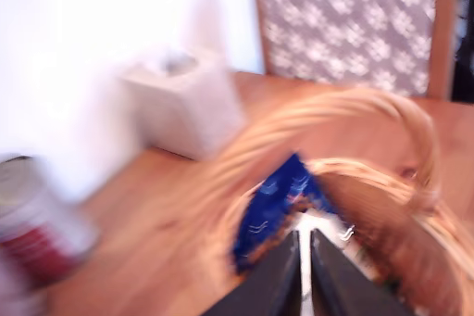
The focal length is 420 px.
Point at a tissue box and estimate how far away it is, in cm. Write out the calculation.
Pixel: (188, 111)
Edge pixels: (171, 57), (202, 159)
Span in pixels = √((202 − 171)² + (159 − 57)²) = 107 px
Physical span ≈ 14.0 cm
Depth = focal length × physical span ÷ span in pixels = 420 × 14.0 ÷ 107 = 55.0 cm
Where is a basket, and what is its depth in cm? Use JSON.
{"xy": [417, 243], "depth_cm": 31.0}
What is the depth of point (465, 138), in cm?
51.8
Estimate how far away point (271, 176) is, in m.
0.315
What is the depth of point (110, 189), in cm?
55.8
